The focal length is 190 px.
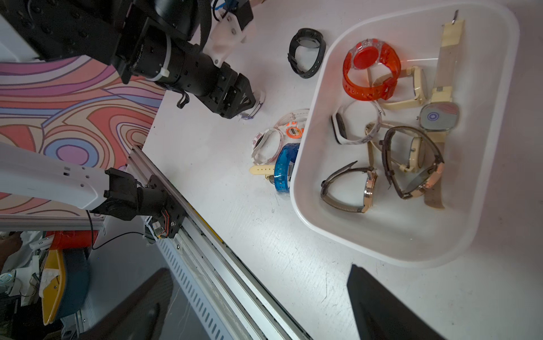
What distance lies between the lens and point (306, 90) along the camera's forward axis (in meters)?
0.338

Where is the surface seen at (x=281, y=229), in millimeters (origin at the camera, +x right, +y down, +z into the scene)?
(30, 89, 307)

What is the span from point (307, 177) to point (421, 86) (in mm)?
166

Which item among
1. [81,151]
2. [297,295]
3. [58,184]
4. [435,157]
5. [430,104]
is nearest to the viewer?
[435,157]

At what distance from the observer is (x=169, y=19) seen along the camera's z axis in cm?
19.8

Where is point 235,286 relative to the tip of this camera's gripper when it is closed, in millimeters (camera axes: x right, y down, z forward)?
(-48, 137, 234)

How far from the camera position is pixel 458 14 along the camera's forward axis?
18.7 centimetres

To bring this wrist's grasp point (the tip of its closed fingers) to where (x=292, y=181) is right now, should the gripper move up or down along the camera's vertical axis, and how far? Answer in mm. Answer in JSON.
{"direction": "up", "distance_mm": 36}

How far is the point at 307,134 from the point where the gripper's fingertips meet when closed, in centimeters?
19.4

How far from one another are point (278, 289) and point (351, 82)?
0.997 ft

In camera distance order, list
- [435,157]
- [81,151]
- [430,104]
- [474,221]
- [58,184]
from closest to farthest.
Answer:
[474,221]
[435,157]
[430,104]
[58,184]
[81,151]

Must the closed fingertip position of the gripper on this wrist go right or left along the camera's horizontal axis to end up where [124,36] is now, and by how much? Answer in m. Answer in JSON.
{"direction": "left", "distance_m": 0.149}

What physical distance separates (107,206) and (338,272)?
1.411 feet

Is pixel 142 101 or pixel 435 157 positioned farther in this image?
pixel 142 101

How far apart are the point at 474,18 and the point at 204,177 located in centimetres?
44.6

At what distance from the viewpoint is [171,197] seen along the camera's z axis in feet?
1.549

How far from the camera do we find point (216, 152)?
431 millimetres

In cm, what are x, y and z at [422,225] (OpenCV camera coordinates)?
(17.9, 5.8, 21.3)

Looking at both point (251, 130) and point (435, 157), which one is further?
point (251, 130)

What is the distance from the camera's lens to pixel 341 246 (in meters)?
0.257

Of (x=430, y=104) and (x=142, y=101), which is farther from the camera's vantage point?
(x=142, y=101)

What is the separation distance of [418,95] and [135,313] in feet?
1.006

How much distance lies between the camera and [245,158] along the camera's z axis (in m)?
0.381

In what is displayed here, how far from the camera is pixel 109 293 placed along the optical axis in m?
0.543

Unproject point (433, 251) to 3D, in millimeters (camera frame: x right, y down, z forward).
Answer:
(155, 69, 172)

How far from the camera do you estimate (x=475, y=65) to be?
0.195m

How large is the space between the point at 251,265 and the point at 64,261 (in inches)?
26.64
